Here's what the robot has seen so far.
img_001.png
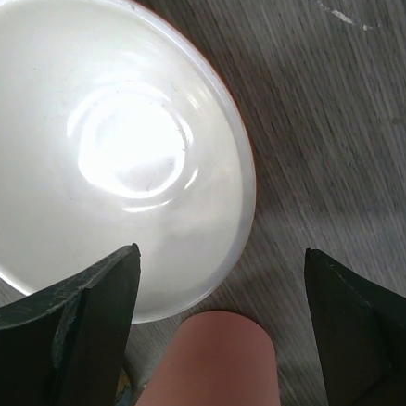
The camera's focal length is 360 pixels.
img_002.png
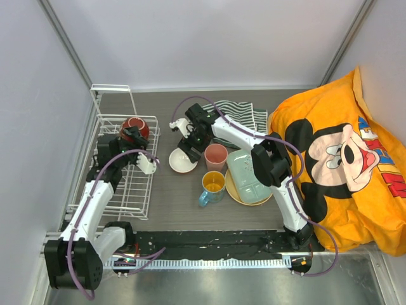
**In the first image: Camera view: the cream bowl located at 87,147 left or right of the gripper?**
Left

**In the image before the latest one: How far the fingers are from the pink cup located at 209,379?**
5.2 cm

